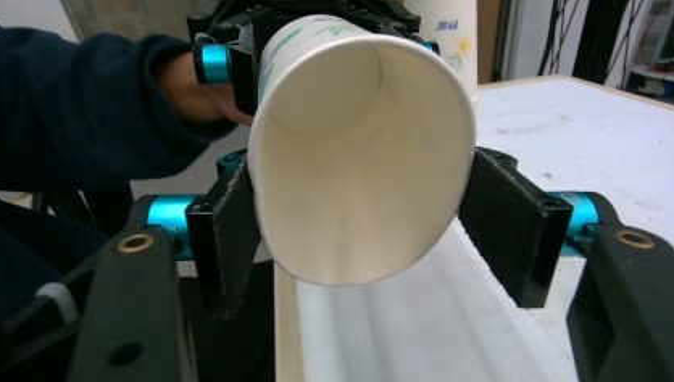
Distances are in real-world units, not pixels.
Distance, pixel column 399, row 294 to pixel column 44, row 174?
12.5 inches.
which is deeper pixel column 534, row 340 or pixel column 392, row 268
Pixel column 534, row 340.
which is deeper pixel column 523, row 287 or pixel column 44, row 174
Pixel column 44, row 174.
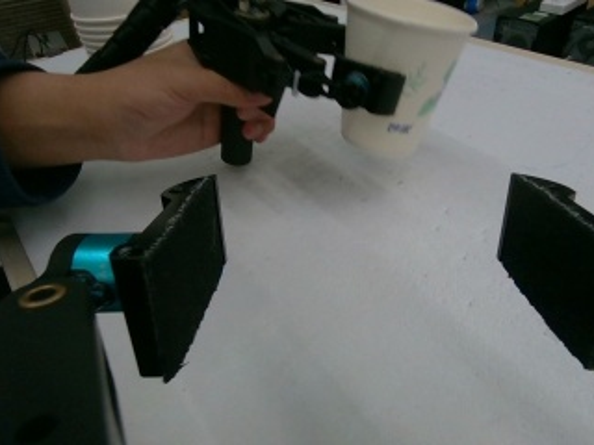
Distance, pixel column 507, row 243 to pixel column 418, row 71?
5.2 inches.
which is deeper pixel column 507, row 243 or pixel column 333, row 73
Pixel column 333, row 73.
which is deeper pixel column 420, row 340 or pixel column 192, row 63
Pixel column 192, row 63.
